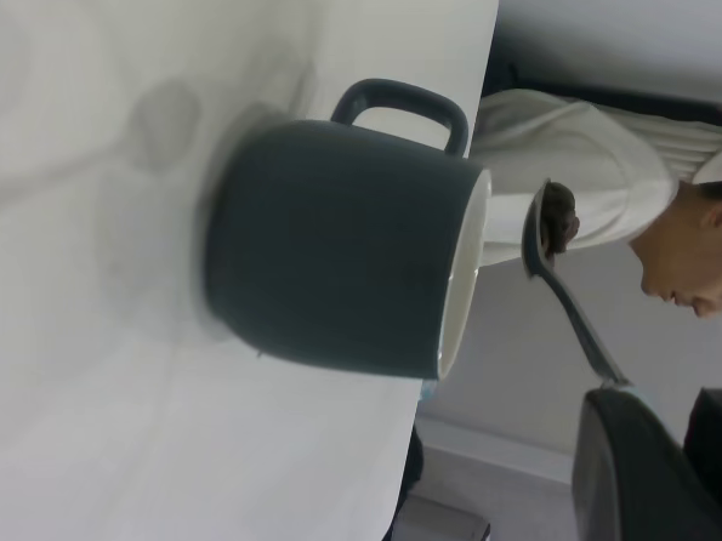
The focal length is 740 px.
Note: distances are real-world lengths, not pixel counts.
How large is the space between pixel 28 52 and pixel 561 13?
76.8cm

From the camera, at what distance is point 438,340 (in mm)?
243

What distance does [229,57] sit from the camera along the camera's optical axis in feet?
0.865

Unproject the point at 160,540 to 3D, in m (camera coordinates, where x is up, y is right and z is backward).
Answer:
(-0.105, -0.077, -0.290)

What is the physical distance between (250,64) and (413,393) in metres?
0.553

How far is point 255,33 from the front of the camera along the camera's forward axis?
278 millimetres

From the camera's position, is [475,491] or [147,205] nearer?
[147,205]

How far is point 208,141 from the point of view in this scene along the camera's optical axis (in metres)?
0.260

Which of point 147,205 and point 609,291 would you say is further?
point 609,291

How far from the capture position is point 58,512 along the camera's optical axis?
0.223 meters

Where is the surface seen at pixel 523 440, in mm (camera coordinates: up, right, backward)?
(-373, 355, -1621)

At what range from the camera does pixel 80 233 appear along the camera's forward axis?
8.08 inches

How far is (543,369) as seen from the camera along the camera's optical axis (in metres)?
1.580

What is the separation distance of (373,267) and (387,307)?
0.014m

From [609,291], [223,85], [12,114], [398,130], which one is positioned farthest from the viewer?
[609,291]

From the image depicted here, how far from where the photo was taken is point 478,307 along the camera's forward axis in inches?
63.18

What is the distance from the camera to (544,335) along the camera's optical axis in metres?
1.568

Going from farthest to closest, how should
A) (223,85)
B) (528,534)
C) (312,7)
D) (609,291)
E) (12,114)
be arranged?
1. (528,534)
2. (609,291)
3. (312,7)
4. (223,85)
5. (12,114)

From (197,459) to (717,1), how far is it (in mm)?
680

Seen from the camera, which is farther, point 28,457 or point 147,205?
point 147,205

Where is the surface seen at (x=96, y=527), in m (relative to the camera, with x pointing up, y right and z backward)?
(-0.084, -0.086, -0.245)

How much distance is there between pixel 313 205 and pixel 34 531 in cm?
12.8

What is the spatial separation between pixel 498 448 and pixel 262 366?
138.0 cm
